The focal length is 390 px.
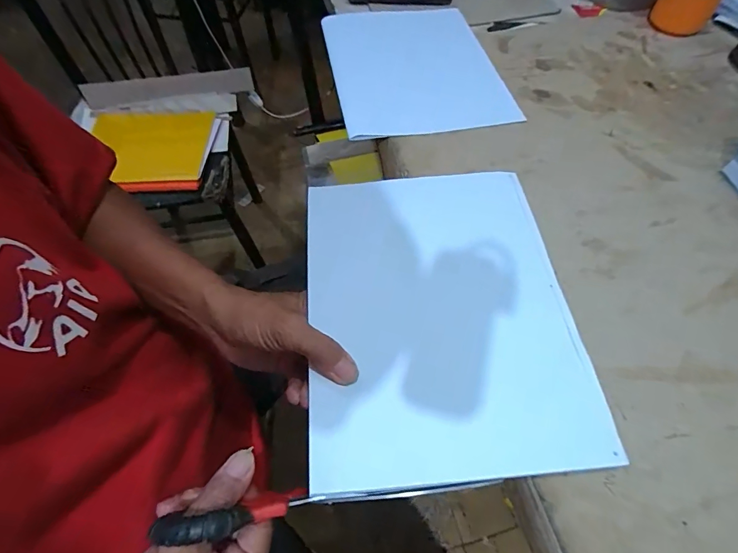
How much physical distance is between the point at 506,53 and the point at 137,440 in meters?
0.62

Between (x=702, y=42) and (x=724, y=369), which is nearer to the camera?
(x=724, y=369)

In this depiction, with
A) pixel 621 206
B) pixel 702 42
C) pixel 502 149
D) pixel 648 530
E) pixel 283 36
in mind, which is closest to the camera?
pixel 648 530

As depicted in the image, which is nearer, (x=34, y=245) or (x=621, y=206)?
(x=34, y=245)

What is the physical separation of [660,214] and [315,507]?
0.93 metres

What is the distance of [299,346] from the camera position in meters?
0.30

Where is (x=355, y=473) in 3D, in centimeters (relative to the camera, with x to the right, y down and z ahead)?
(-0.9, 13.5, 27.0)

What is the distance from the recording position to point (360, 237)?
1.258ft

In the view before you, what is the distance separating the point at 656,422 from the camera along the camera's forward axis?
0.29 m

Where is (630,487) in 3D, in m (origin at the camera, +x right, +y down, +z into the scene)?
(0.180, 0.145, 0.271)

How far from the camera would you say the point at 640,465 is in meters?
0.28

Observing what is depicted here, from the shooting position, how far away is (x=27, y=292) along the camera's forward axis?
0.773 feet

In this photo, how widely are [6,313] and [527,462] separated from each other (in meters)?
0.34

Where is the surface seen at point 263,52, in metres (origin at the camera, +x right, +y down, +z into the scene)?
(-0.435, -0.924, 1.622)

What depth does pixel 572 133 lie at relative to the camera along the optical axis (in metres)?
0.46

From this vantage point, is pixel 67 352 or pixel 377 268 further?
pixel 377 268

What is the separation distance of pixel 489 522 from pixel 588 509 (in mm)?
711

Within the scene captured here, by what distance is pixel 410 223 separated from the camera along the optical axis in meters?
0.38

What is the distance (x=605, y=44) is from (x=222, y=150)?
0.75m

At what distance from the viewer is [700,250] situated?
368 mm

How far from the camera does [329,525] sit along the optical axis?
0.91 meters

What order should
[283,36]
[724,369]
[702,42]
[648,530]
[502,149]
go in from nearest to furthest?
[648,530] < [724,369] < [502,149] < [702,42] < [283,36]

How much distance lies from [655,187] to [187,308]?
47.7 centimetres
